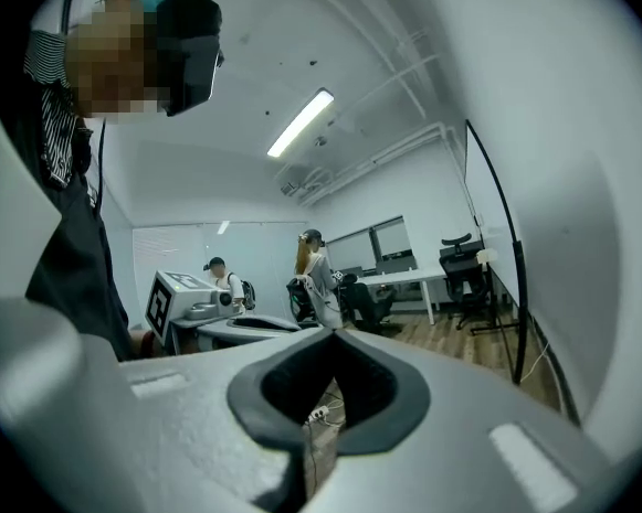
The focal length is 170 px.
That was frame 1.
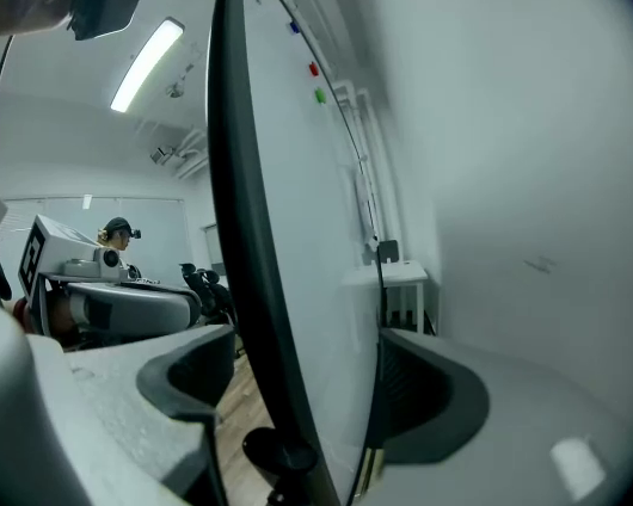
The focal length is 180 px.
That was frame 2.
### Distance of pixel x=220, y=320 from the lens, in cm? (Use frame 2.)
223.4

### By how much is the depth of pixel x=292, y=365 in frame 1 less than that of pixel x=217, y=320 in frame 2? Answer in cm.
215.6

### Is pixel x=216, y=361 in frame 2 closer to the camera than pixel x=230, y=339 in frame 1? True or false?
True

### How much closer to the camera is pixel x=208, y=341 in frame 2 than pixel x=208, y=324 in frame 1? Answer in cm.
10.3

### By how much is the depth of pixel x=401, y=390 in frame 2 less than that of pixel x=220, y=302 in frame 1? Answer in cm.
11.3

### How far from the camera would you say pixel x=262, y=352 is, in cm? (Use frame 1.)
7.5

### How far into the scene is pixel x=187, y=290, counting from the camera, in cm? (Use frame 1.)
17.6

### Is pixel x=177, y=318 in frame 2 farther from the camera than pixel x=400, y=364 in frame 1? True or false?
True

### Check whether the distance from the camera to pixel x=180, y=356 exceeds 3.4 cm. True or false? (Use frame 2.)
True

